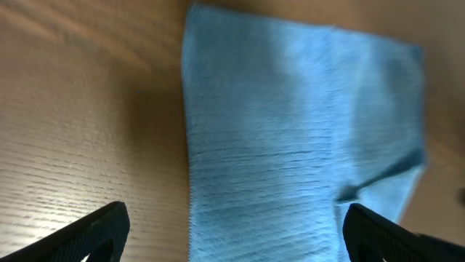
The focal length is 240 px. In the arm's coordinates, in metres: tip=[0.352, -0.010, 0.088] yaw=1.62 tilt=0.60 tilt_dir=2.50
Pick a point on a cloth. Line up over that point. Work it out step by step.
Cloth: at (304, 91)
Going straight down, the gripper lands at: (181, 172)
Offset right in the picture ≈ 0.119 m
Offset up in the picture ≈ 0.073 m
Picture right, in the arm's axes = (cos(yaw), sin(yaw)) = (cos(1.62), sin(1.62)) = (-0.049, 0.999)
Picture up, in the arm's axes = (-sin(yaw), cos(yaw)) = (-0.999, -0.049)
Move = offset right × picture right + offset up × picture up = 0.119 × (-0.049, 0.999) + 0.073 × (-0.999, -0.049) = (-0.079, 0.115) m
Target = tip + move = (0.352, -0.010) + (-0.079, 0.115) = (0.273, 0.105) m
Distance to move = √((-0.079)² + 0.115²) = 0.140 m
Lined up before the move (within 0.02 m)? 0.140 ≥ 0.02, so no
